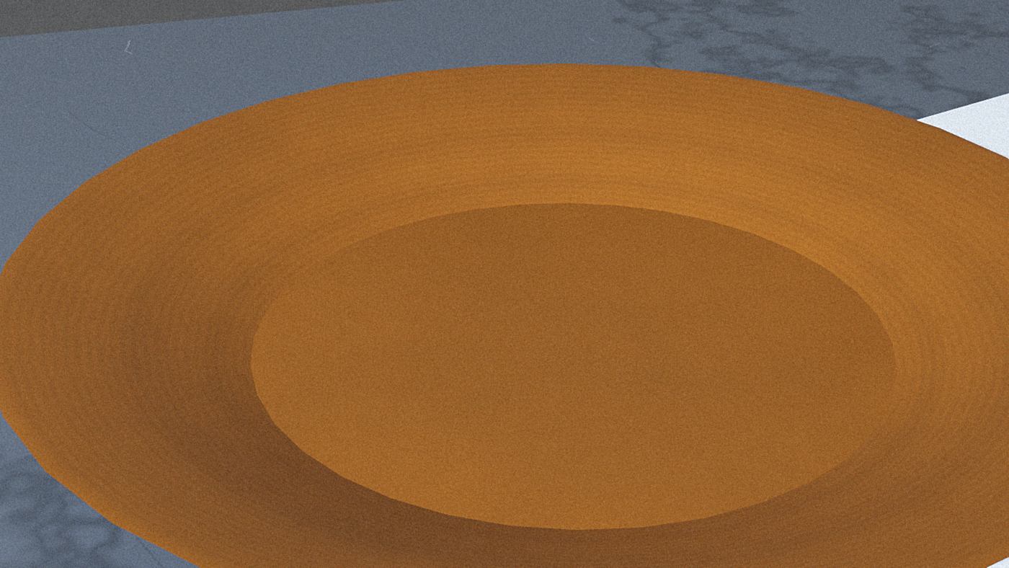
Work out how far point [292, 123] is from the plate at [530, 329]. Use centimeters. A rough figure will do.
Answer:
9
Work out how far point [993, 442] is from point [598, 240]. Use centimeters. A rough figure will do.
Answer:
11
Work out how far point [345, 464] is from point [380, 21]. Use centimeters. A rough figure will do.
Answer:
23
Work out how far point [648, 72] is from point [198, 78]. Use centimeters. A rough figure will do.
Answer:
12
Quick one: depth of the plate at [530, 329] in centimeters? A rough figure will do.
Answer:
33
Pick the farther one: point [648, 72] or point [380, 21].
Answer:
point [380, 21]
